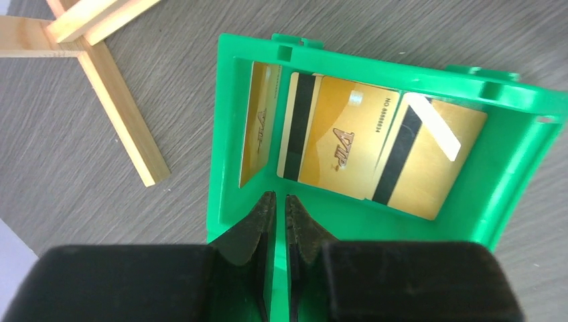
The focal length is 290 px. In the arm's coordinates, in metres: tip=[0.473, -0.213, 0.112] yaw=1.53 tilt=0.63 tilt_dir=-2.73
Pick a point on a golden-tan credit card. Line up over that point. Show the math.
Golden-tan credit card: pixel (422, 157)
Where the gripper would land: (313, 153)
Offset right in the picture: about 0.078 m
Offset up in the picture: about 0.003 m
Picture right, in the arm's axes = (cos(yaw), sin(yaw)) = (cos(1.53), sin(1.53)) = (0.041, 0.999)
Picture up, in the arm's axes = (-sin(yaw), cos(yaw)) = (-0.999, 0.041)
Move = offset right * picture right + offset up * picture up = 0.078 * (0.041, 0.999) + 0.003 * (-0.999, 0.041) = (0.000, 0.078) m
Goal = tip + move = (0.473, -0.213) + (0.000, 0.078) = (0.473, -0.135) m
Distance to move = sqrt(0.000^2 + 0.078^2) = 0.078 m
Lined up already (within 0.02 m)? 0.078 >= 0.02, so no
